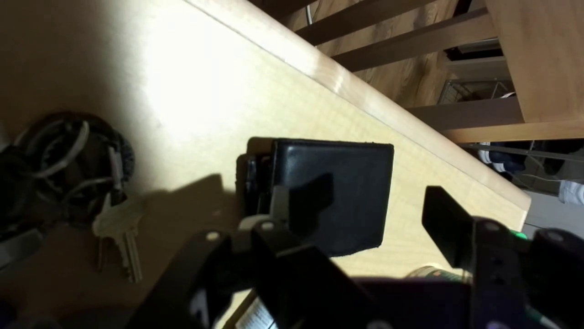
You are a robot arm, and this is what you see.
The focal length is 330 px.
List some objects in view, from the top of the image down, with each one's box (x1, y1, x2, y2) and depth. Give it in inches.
- wooden chair: [256, 0, 584, 143]; 9.6 in
- wire basket: [438, 79, 515, 104]; 60.3 in
- black leather wallet: [245, 139, 394, 256]; 8.5 in
- silver key: [92, 194, 144, 283]; 6.7 in

